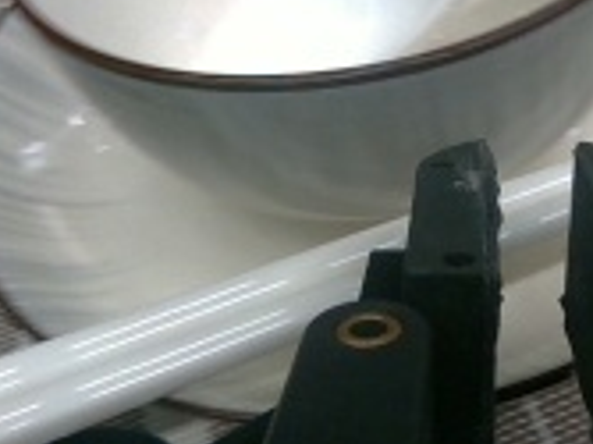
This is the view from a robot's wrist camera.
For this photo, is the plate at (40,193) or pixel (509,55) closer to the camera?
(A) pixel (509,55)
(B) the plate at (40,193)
(A) pixel (509,55)

